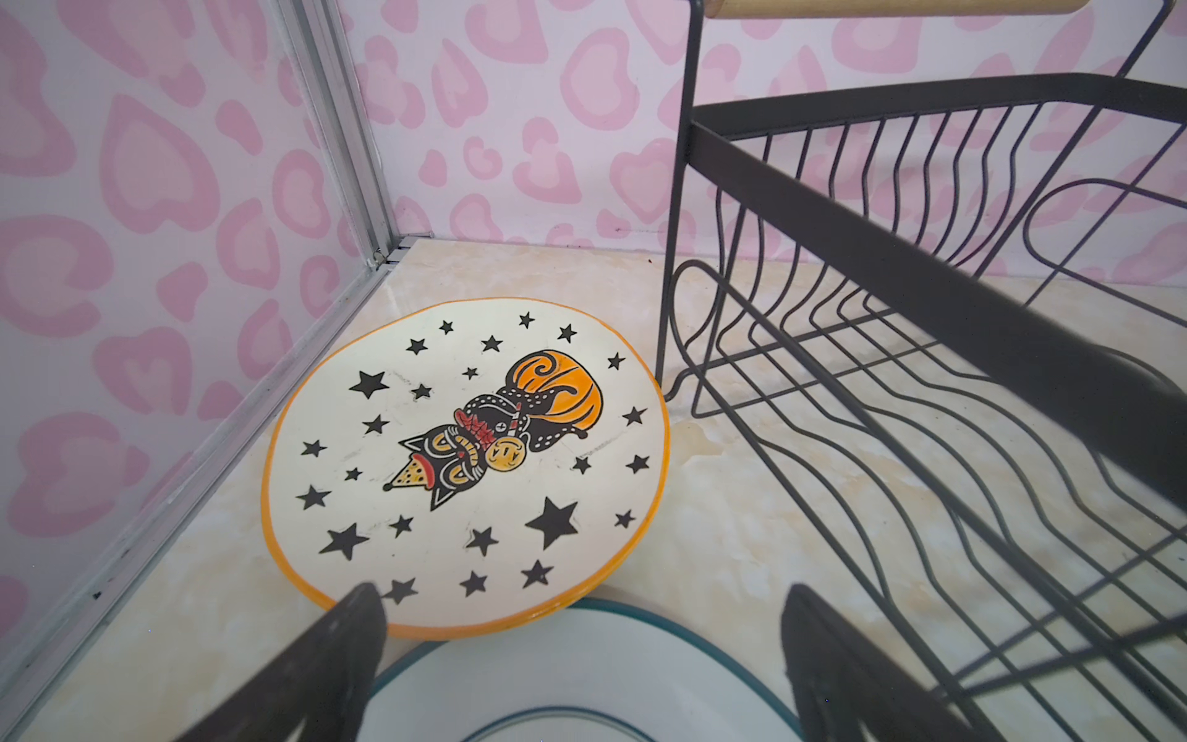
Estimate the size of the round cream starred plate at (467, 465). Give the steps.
Physical size: about 20.8 cm
Opposite edges: (269, 548), (659, 392)
Size in pixels = sqrt((659 - 269)^2 + (548 - 392)^2) = 420 px
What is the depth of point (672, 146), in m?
0.39
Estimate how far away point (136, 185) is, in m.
0.25
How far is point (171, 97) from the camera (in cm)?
26.8
